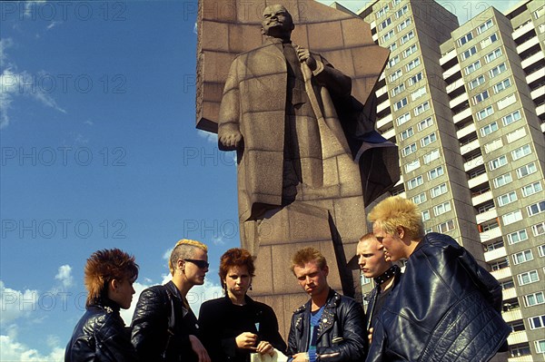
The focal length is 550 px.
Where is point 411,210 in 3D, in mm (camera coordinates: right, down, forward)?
(805, 168, 3193)

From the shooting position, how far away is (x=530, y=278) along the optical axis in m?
46.8

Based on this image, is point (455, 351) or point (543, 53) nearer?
point (455, 351)

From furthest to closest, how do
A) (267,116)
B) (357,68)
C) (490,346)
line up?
(357,68)
(267,116)
(490,346)

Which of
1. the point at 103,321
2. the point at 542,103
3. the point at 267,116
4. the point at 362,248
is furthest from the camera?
the point at 542,103

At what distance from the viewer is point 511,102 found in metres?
54.4

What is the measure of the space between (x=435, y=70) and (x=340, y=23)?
54800 millimetres

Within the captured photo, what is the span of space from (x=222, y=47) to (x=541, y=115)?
5247cm

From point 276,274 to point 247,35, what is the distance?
16.2 feet

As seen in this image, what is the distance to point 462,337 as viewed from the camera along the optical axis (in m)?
2.52

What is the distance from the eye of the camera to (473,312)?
8.48ft

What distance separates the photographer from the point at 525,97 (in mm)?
54688

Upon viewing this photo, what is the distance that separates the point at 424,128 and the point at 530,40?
14437 mm

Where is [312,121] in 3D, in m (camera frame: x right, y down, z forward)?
(0.62, -0.94, 8.68)

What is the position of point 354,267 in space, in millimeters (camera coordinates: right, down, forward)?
(1141, 1198, 7672)

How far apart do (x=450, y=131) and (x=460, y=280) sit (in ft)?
193

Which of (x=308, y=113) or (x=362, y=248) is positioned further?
(x=308, y=113)

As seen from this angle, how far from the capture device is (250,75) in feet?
29.2

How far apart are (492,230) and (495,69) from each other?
676 inches

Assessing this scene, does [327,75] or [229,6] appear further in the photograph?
[229,6]

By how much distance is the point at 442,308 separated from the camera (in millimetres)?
2605

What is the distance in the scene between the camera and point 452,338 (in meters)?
2.53

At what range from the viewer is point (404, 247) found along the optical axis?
3.14 metres
